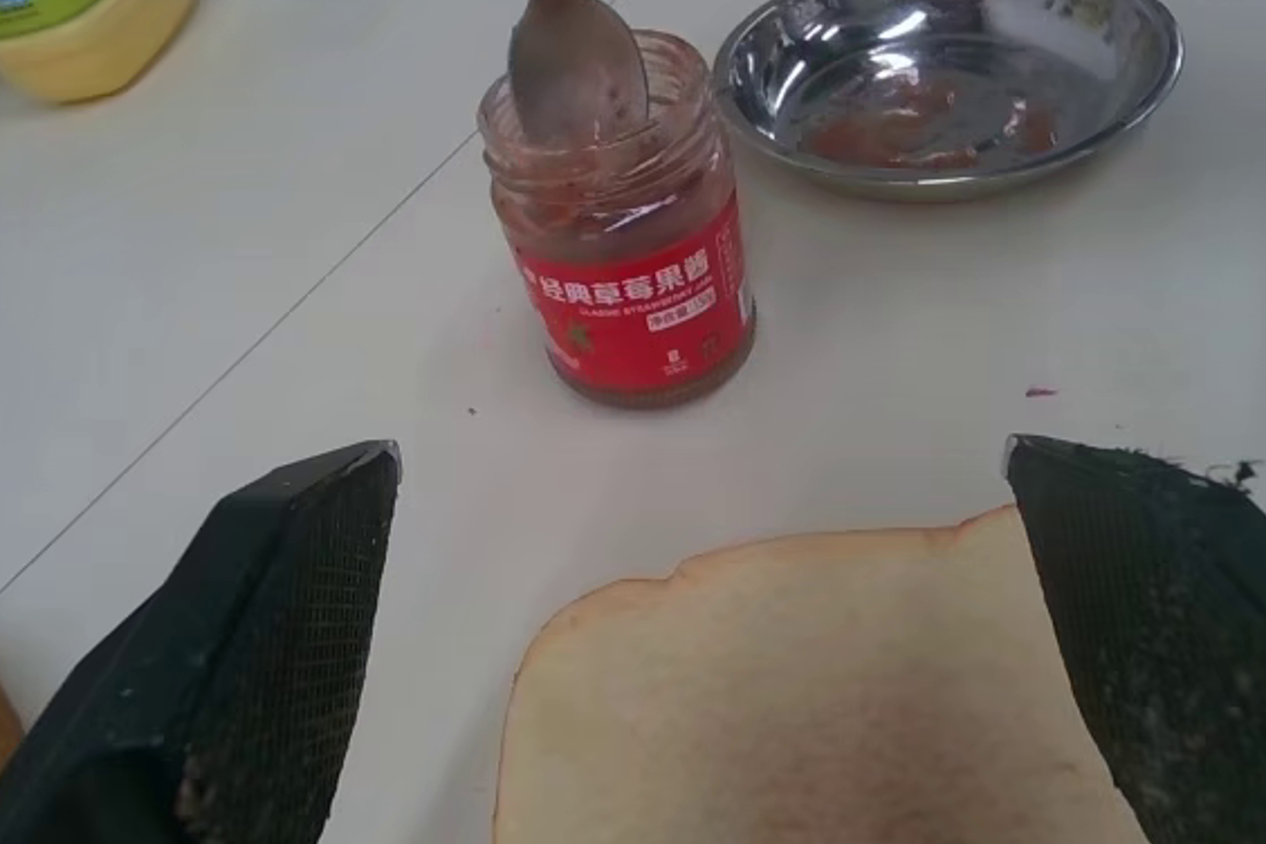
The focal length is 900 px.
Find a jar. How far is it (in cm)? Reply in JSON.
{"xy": [622, 227], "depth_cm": 18.7}
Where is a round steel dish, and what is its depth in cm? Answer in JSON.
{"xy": [952, 75], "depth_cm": 30.2}
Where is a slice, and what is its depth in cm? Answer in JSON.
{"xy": [802, 730], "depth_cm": 15.5}
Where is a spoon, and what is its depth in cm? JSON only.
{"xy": [573, 63], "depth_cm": 17.9}
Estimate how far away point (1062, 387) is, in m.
0.210
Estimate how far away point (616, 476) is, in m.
0.218
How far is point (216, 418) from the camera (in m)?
0.262
